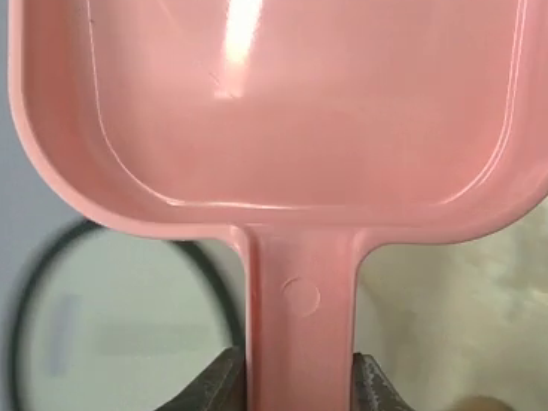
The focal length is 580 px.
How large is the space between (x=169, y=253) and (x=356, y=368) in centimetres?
25.0

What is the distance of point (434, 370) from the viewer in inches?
19.03

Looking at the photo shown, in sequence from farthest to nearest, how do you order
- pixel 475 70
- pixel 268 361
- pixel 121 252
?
1. pixel 121 252
2. pixel 475 70
3. pixel 268 361

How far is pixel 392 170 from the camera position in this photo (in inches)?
6.15

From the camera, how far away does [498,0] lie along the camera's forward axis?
152mm

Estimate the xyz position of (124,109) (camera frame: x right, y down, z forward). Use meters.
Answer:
(-0.040, -0.025, 0.163)

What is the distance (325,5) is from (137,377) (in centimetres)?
28.4

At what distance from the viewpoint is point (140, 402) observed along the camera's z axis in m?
0.36

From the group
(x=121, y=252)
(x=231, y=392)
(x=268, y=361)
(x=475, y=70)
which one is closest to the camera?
(x=231, y=392)

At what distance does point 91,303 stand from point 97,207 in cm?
26.1

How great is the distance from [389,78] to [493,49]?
0.03 meters

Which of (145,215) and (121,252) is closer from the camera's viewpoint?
(145,215)

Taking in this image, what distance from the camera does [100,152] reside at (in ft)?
0.53

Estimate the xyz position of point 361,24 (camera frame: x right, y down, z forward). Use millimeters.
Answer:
(23, -47, 155)

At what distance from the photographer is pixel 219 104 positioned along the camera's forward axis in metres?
0.16

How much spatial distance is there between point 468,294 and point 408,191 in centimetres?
35.7

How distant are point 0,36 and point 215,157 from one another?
1.700 ft

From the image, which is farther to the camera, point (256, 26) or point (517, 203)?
point (256, 26)

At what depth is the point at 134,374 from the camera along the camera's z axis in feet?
1.21

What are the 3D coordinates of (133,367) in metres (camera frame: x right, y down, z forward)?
(-0.089, 0.103, 0.370)

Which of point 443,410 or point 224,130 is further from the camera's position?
point 443,410

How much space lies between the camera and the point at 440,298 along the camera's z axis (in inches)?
19.35

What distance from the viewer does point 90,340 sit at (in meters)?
0.38
